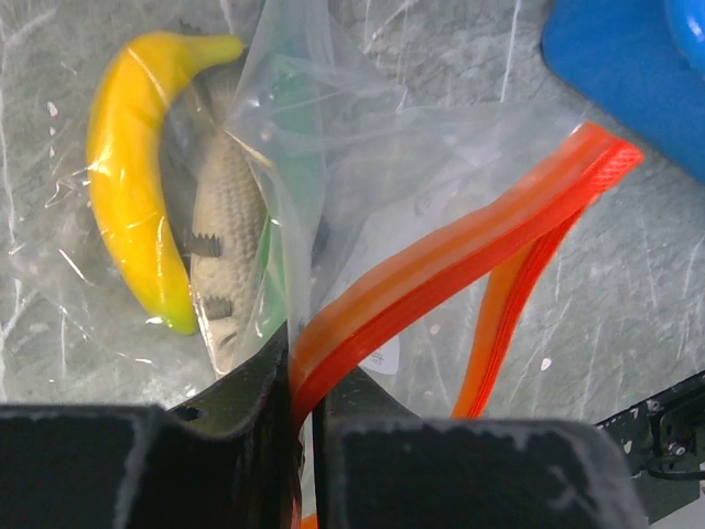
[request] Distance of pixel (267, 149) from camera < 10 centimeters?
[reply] no
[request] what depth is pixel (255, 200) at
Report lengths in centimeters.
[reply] ~27.9 centimeters
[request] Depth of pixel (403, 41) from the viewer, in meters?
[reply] ~0.295 meters
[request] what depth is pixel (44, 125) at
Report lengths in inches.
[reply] ~9.1 inches
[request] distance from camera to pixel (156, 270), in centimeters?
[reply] ~24.6 centimeters
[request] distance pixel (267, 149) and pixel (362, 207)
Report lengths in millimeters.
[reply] ~71 millimeters
